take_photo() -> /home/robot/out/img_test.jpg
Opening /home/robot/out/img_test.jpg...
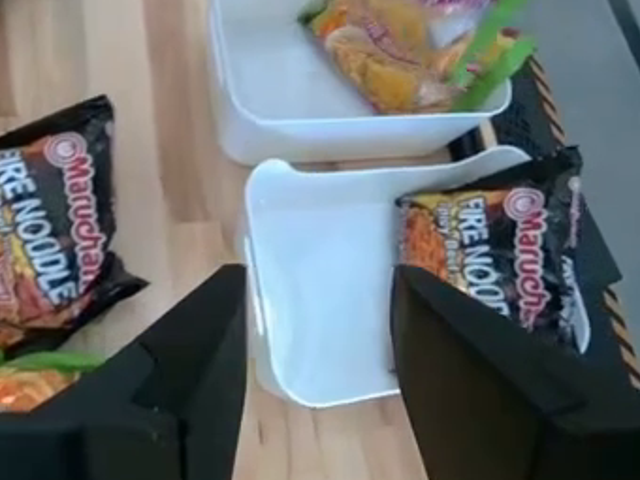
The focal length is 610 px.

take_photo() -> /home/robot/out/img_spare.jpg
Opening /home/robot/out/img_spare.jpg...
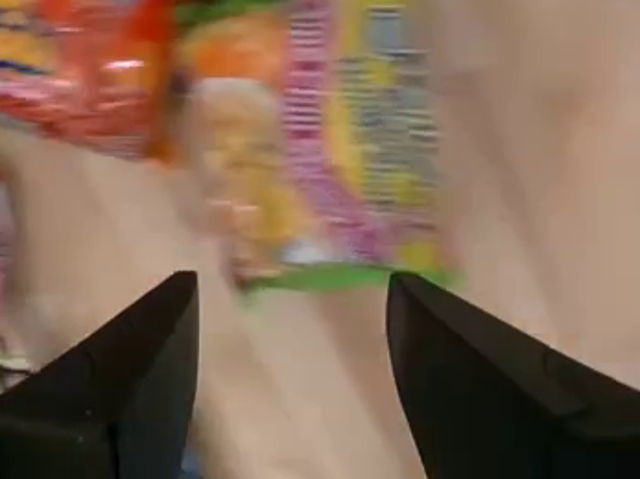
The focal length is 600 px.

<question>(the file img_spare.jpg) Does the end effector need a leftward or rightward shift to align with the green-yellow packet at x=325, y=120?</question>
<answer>Right, I think.</answer>
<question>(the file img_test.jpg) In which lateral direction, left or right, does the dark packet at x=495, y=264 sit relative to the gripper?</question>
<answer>Right!</answer>
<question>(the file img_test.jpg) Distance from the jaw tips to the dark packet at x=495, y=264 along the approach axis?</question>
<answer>23.2 cm along the approach axis.</answer>
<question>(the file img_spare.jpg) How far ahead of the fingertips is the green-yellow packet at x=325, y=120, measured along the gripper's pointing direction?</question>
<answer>14.6 cm along the approach axis.</answer>
